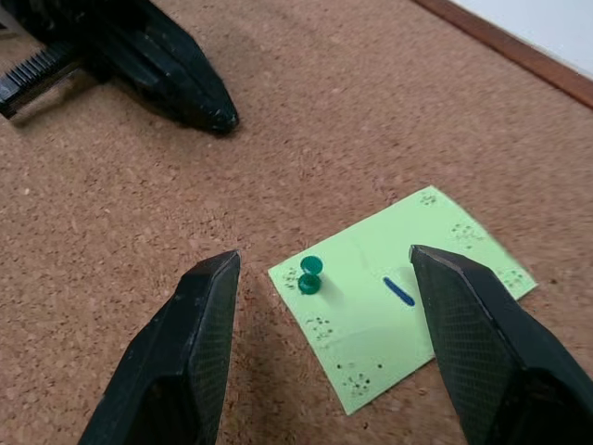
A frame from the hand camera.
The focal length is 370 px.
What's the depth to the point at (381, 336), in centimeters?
Roughly 11 cm from the viewpoint.

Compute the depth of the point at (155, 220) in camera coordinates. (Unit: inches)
It's roughly 5 in from the lens.

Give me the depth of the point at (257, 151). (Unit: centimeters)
It's about 16 cm away.

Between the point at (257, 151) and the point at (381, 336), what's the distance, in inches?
Around 4 in.

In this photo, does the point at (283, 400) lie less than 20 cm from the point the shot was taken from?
Yes

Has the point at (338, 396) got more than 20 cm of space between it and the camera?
No

